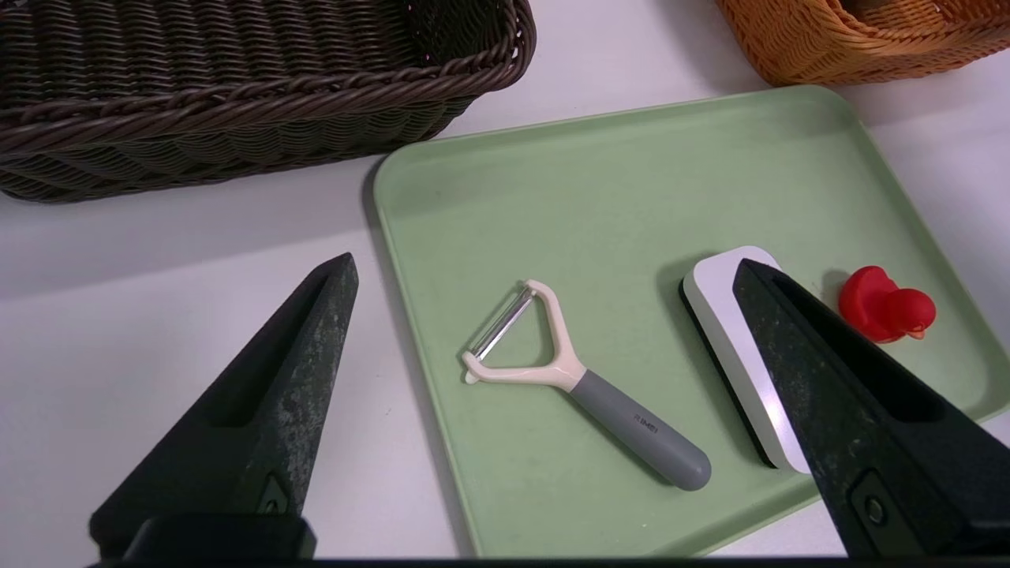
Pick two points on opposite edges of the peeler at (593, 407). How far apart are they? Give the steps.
Actual size ≈ 13.6 cm
Opposite edges: (493, 322), (690, 490)
Size in pixels = √((690 - 493)² + (490 - 322)²) = 259 px
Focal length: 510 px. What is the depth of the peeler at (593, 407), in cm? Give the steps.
Depth = focal length · actual size / size in pixels = 510 · 13.6 / 259 = 26.8 cm
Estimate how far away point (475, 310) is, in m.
0.291
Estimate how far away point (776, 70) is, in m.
0.399
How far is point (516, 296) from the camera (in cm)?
29.9
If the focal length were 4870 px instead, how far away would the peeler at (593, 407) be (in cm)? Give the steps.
Depth = focal length · actual size / size in pixels = 4870 · 13.6 / 259 = 255.7 cm
